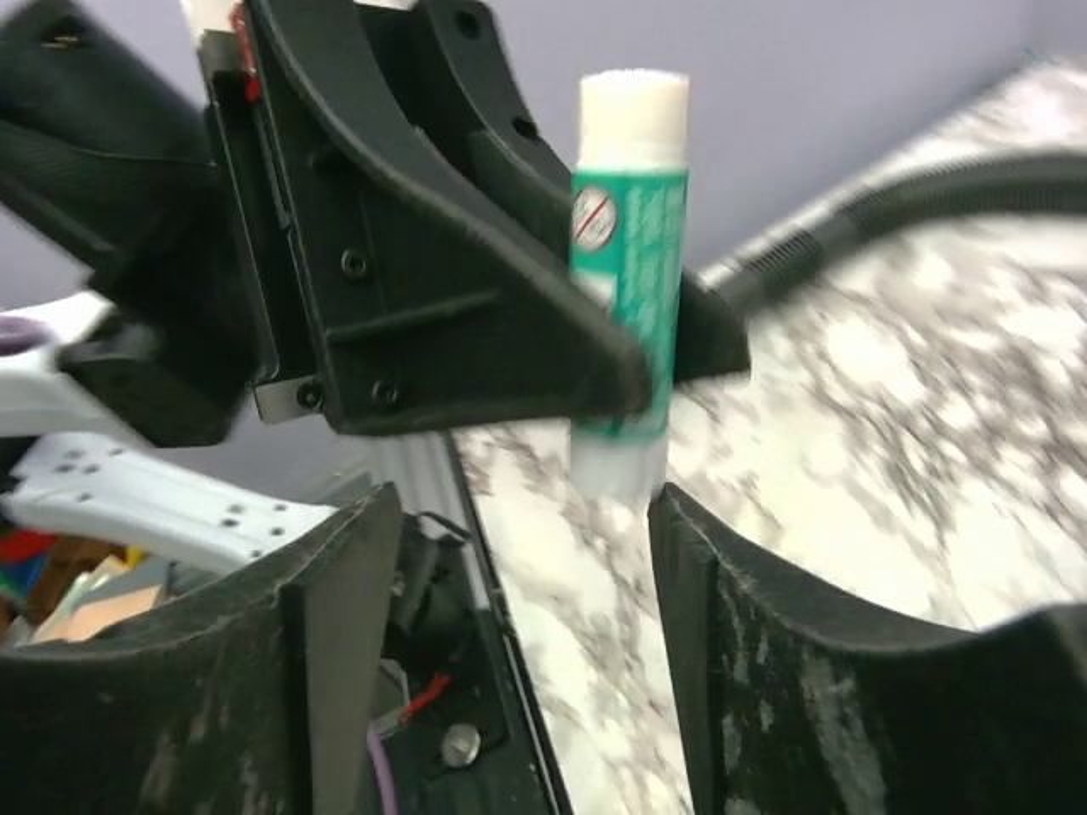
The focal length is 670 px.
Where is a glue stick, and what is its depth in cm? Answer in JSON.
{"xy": [632, 157], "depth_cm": 10.7}
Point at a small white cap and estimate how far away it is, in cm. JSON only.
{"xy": [632, 109], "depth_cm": 10.5}
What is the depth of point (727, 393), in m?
0.57
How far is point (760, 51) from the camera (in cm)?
62.4
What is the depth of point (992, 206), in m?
0.56
